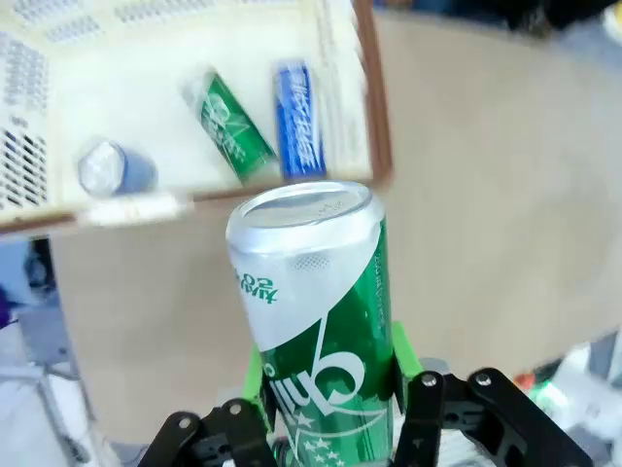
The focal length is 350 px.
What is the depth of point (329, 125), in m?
0.398
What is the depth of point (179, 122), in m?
0.391
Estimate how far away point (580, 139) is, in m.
0.553
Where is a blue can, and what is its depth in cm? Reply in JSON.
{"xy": [298, 122], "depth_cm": 37.7}
